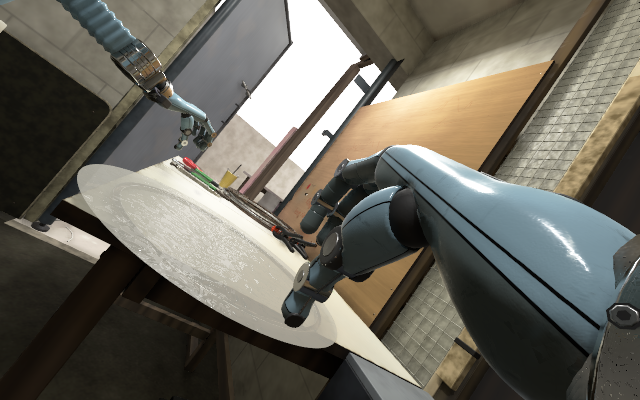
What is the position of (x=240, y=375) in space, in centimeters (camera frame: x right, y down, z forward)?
(-36.2, 80.0, 123.8)

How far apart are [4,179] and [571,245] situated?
6.345 ft

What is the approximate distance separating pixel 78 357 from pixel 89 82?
3.993 ft

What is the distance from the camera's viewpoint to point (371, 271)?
137 millimetres

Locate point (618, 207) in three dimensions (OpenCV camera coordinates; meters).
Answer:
(0.573, 0.014, 0.522)

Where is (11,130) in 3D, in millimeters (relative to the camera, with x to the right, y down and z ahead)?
(-1404, -316, 1236)

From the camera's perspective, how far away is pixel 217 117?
2095mm

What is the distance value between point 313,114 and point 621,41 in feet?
7.196

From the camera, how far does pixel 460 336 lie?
0.538 meters

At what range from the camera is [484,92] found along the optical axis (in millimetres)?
930

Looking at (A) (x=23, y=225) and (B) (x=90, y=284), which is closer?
(B) (x=90, y=284)

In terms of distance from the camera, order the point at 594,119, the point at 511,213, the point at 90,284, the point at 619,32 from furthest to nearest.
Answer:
the point at 619,32 → the point at 594,119 → the point at 90,284 → the point at 511,213

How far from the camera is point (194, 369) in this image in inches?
46.26

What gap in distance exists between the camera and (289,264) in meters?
0.726

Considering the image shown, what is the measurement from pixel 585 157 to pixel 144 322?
1.659 metres

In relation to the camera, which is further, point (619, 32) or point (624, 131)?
point (619, 32)

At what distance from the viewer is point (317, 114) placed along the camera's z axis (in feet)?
8.760

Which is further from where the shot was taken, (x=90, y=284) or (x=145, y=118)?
(x=145, y=118)

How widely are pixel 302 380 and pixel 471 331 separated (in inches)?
42.37

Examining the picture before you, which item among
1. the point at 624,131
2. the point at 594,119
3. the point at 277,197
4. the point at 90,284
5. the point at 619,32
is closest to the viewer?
the point at 90,284

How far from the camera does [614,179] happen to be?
0.554 m

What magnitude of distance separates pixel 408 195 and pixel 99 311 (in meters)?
0.368

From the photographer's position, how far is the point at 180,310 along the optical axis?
0.346 meters
